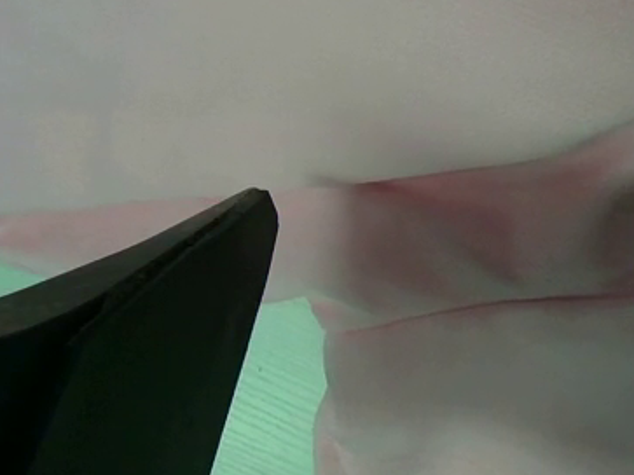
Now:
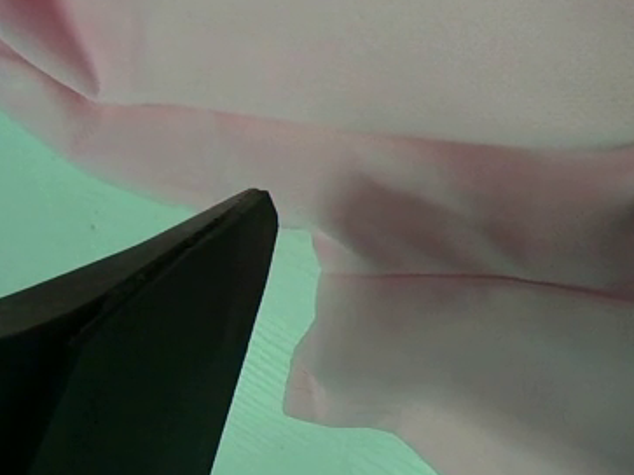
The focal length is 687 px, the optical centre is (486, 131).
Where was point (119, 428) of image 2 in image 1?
on the gripper
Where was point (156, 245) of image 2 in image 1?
on the gripper
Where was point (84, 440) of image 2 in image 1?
on the gripper
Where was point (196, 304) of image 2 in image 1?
on the gripper
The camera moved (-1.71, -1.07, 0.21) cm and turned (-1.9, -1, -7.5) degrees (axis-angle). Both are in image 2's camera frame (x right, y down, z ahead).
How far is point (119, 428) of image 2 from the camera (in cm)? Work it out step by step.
Match in image 1: it moves with the camera, so can't triangulate
Depth by eye ~ 8.7 cm
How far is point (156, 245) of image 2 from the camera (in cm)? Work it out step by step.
Match in image 1: it moves with the camera, so can't triangulate
Depth by eye ~ 10.7 cm
